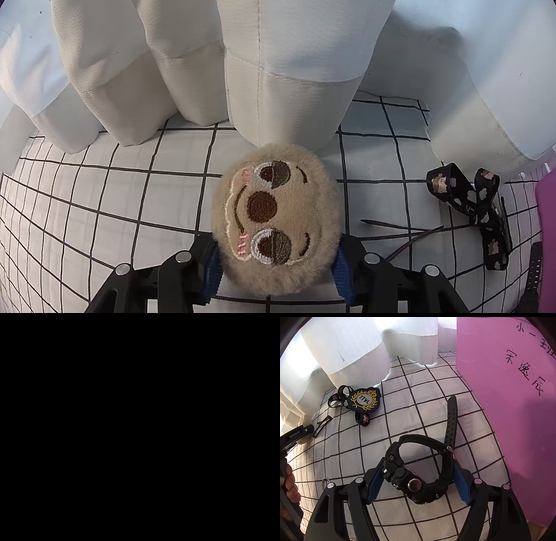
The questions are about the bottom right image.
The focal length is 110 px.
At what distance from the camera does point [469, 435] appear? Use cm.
around 13.5 cm
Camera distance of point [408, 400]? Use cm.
around 16.0 cm
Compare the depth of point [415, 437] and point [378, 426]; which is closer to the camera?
point [415, 437]
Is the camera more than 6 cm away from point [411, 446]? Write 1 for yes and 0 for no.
1
